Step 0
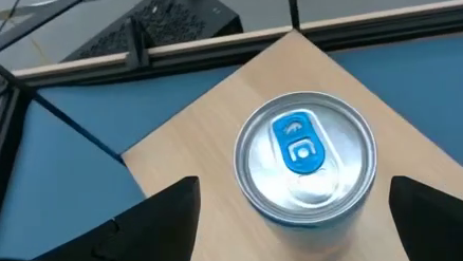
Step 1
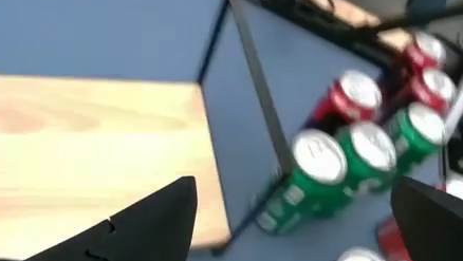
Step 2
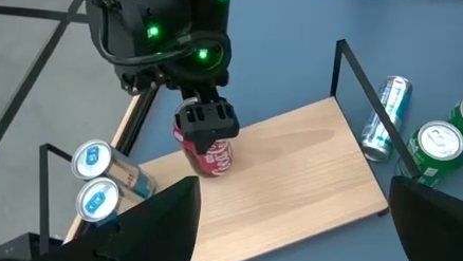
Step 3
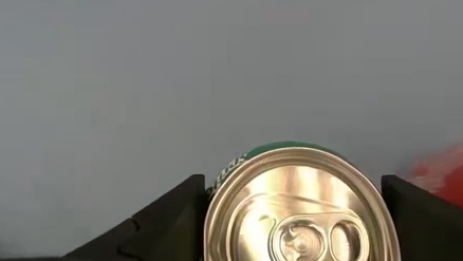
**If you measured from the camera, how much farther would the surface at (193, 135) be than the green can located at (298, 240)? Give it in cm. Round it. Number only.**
15

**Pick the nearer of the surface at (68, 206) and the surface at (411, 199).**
surface at (411, 199)

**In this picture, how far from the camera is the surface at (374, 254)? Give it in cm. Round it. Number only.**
9

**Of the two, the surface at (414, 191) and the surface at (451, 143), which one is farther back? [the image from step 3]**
surface at (451, 143)

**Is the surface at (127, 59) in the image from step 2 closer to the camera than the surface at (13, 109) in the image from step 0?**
Yes.

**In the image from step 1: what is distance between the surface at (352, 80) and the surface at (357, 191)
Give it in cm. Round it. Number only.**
13

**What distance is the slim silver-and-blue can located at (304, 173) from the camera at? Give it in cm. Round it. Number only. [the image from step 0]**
13

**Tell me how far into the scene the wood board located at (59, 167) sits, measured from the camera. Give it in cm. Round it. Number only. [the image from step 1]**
33

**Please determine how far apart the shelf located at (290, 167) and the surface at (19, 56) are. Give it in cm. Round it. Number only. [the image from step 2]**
198

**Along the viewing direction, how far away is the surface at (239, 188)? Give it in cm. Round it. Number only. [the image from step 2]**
52

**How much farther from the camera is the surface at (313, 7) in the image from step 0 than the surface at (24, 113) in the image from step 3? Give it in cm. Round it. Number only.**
112

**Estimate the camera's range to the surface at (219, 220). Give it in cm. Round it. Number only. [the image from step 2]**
51

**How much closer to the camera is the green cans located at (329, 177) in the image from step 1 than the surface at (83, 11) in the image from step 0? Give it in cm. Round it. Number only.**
145

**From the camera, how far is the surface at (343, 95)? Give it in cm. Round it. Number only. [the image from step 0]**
30

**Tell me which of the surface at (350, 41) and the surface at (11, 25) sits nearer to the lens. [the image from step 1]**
surface at (11, 25)

